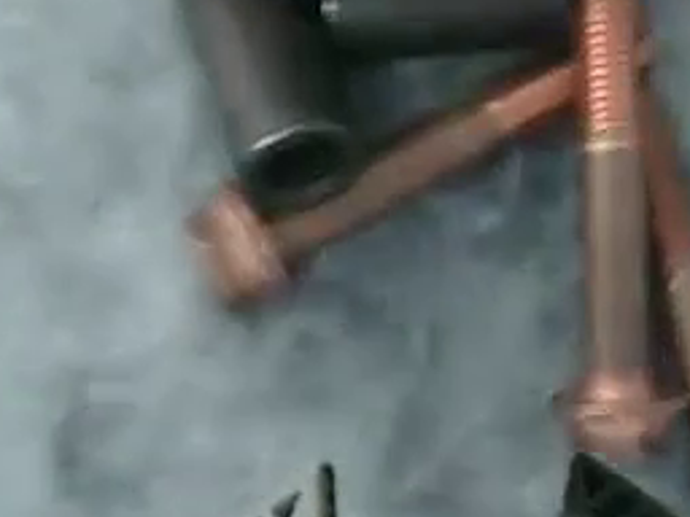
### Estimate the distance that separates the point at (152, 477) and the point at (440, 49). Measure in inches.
Best guess: 3.0 inches.

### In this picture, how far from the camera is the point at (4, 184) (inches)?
Close to 7.3 inches.

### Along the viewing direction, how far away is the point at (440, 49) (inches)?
7.2 inches from the camera.

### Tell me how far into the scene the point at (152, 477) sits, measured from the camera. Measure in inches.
It's 7.2 inches away.

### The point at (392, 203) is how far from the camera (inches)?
Estimated at 7.1 inches.

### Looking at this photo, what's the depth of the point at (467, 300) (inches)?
The point at (467, 300) sits about 7.3 inches away.

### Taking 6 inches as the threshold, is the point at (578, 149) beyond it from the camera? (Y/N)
Y

